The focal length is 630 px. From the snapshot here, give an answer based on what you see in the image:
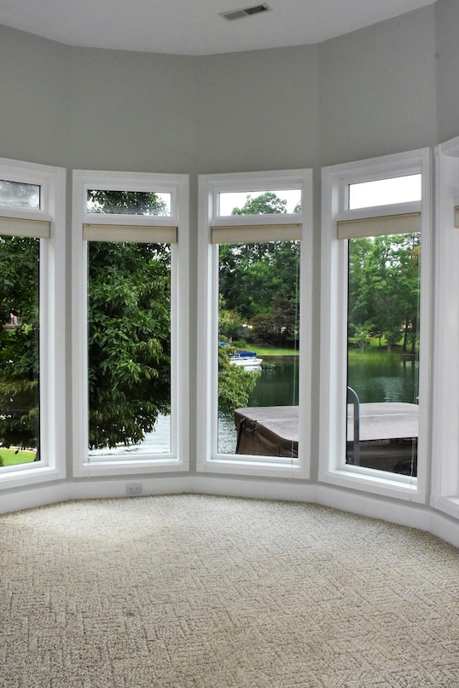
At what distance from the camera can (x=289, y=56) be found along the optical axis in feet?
14.5

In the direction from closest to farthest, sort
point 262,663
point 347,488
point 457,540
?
point 262,663 → point 457,540 → point 347,488

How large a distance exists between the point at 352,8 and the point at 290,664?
3640 millimetres

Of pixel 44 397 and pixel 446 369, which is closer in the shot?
pixel 446 369

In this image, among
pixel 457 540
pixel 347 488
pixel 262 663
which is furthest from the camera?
pixel 347 488

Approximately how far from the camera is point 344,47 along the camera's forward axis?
4.24 m

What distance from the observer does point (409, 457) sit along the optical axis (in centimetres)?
412

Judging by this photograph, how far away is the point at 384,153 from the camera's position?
406 cm

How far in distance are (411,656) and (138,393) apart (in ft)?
9.00

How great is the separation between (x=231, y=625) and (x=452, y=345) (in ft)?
6.75

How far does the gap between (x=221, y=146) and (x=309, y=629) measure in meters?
3.28

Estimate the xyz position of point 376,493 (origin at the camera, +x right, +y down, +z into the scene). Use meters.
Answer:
(0.97, 0.99, 4.18)

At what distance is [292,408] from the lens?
4.62 m

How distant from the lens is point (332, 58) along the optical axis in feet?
14.1

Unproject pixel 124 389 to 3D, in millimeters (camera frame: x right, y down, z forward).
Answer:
(-789, 338, 4716)

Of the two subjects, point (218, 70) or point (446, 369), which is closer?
point (446, 369)

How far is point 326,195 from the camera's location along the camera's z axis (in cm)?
436

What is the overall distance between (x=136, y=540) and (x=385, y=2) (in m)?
3.58

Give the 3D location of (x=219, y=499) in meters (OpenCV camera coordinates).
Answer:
(-0.07, 1.13, 4.61)

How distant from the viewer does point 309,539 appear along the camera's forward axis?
3809 millimetres

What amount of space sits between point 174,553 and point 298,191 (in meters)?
2.60

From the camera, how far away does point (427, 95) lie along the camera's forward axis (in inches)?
151

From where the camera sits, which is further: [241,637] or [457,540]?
[457,540]
